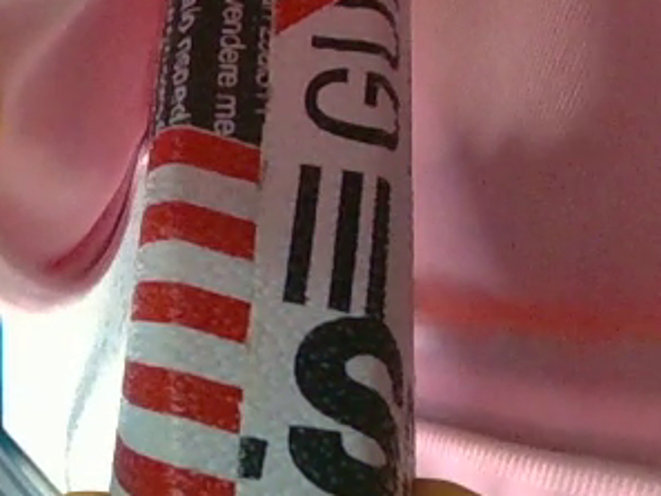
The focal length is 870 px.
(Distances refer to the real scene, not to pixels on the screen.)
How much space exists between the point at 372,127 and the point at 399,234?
0.035ft

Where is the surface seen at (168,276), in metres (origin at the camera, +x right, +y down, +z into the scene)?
(-0.014, 0.003, 0.076)

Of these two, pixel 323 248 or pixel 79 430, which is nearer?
pixel 323 248

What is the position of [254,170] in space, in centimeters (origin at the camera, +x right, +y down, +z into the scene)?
(-0.7, -0.7, 8.0)

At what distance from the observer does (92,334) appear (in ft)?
1.810

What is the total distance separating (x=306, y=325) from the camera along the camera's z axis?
76 millimetres

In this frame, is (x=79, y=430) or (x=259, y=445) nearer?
(x=259, y=445)

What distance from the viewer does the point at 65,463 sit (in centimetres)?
60.4

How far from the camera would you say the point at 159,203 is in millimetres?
79

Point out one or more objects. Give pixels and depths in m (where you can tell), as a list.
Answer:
- packet (268, 252): 0.077 m
- bag (646, 118)

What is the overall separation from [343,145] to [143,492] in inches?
1.42

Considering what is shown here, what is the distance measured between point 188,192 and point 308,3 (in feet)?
0.077

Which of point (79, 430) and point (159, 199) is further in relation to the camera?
point (79, 430)

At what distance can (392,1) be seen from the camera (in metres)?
0.090

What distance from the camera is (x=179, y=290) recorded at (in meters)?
0.076

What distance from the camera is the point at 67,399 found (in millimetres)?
593

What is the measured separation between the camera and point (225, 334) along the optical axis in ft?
0.245

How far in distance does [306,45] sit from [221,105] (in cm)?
1.1
